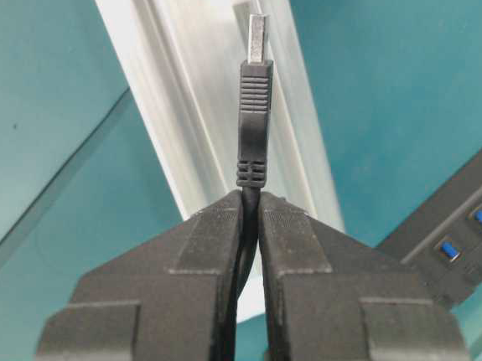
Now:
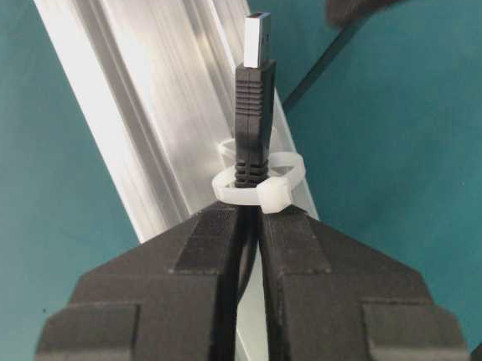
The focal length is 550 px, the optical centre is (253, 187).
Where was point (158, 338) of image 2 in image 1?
on the gripper
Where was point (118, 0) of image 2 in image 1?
out of view
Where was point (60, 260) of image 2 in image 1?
[32, 74]
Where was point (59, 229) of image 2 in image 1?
[30, 39]
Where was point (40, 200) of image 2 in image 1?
[10, 6]
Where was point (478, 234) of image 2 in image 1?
[452, 77]
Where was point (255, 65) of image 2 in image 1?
moved
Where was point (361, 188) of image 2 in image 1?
[342, 21]
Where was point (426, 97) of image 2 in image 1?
out of view
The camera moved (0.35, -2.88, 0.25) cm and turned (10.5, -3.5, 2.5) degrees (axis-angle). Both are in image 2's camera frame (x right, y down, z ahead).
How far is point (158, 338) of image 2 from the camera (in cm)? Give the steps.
Same point in image 1: it moves with the camera, so can't triangulate
Depth by eye ≈ 7.1 cm
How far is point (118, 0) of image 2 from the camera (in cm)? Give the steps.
Same point in image 1: out of view, so can't triangulate
Depth by eye ≈ 18.0 cm
